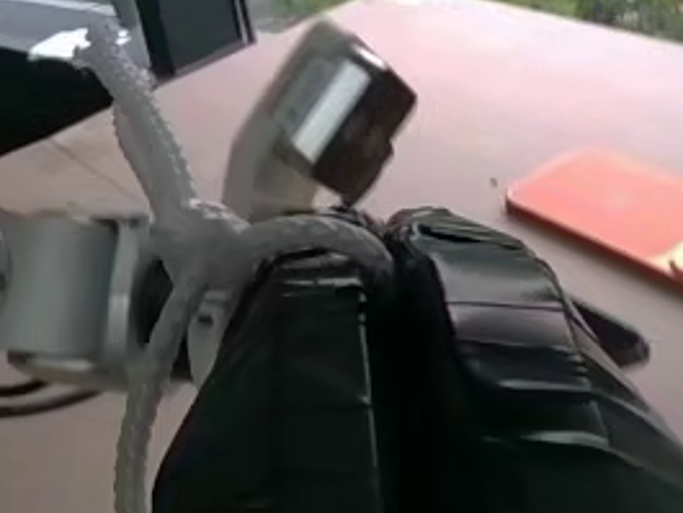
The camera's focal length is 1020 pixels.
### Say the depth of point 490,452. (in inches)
2.5 inches

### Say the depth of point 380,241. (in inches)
3.6 inches

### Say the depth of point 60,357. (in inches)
12.6 inches

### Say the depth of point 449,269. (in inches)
3.2 inches

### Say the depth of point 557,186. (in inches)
23.2 inches

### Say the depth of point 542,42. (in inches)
30.4 inches

